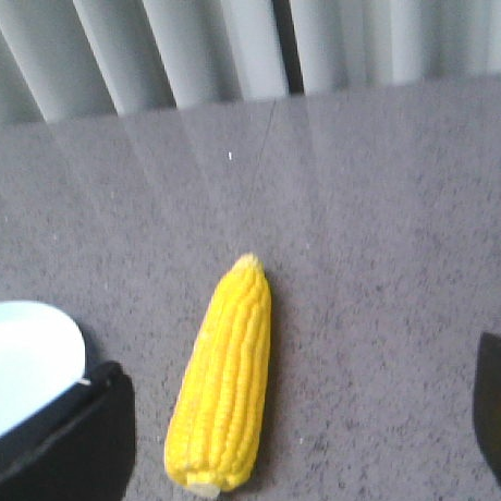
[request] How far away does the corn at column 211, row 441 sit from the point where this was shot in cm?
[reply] 28.4 cm
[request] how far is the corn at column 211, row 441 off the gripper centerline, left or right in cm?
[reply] 4.9 cm left
